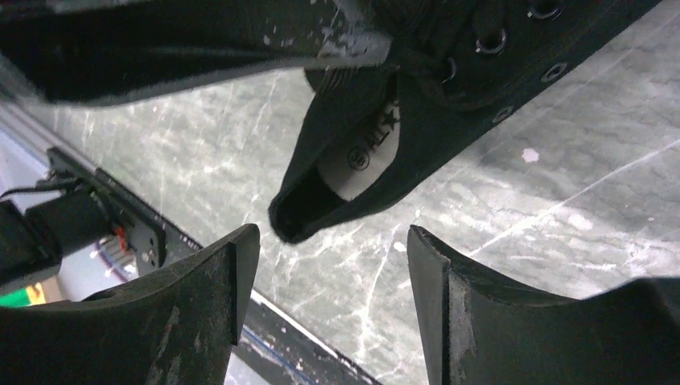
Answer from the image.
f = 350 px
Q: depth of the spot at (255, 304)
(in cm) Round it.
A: around 33 cm
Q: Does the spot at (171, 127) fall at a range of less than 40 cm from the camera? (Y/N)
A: Y
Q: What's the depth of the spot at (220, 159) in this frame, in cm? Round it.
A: around 28 cm
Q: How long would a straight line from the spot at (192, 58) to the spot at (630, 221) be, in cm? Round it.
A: around 18 cm
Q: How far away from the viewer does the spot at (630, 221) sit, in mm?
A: around 153 mm
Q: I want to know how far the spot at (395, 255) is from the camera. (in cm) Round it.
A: around 23 cm
